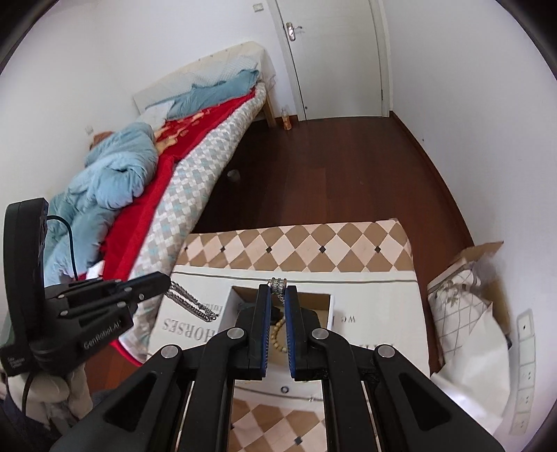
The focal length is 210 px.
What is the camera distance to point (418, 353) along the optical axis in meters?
0.27

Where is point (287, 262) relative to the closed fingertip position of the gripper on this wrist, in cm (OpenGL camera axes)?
(2.0, -1.9, -32.7)

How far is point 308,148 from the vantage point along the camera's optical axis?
157.0 centimetres

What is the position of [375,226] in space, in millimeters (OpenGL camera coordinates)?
(225, 23, -457)

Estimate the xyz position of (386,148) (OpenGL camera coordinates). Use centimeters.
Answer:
(82.1, 65.8, -137.1)

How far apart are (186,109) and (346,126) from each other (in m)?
1.44

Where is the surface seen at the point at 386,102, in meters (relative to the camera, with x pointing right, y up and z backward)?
(1.061, 1.300, -1.583)

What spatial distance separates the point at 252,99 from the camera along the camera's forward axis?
1313 millimetres

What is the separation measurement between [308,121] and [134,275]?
202.2 cm

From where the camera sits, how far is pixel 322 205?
1.16 metres

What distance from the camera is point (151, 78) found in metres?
1.55

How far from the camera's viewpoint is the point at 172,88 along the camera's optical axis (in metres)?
1.62

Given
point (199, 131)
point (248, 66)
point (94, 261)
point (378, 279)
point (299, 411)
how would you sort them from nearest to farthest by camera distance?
point (299, 411) → point (378, 279) → point (94, 261) → point (199, 131) → point (248, 66)

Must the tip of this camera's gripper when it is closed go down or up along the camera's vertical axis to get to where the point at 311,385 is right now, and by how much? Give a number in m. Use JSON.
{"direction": "down", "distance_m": 0.212}

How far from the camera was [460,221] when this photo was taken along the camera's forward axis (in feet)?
2.65

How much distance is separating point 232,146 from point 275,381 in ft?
3.33

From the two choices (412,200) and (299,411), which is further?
(412,200)

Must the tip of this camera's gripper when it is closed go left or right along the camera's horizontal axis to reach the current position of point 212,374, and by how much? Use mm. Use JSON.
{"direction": "left", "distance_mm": 21}

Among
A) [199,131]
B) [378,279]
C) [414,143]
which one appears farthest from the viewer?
[414,143]

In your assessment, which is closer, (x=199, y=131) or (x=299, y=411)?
(x=299, y=411)

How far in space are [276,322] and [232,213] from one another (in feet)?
3.27

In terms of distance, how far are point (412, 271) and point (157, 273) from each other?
43.3 centimetres

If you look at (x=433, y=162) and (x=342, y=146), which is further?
(x=342, y=146)

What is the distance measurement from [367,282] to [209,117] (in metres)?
1.33

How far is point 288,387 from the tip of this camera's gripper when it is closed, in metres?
0.28

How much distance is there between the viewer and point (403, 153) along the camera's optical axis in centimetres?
130.6

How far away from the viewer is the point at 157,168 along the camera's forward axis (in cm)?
81.4
